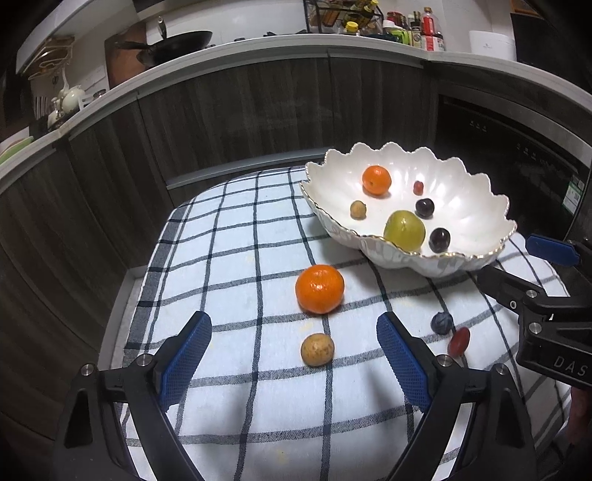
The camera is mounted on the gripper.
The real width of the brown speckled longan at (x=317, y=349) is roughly 2.5 cm.
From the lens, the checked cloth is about 13.8 cm away.
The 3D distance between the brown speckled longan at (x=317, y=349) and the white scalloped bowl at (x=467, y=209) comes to 30.1 cm.
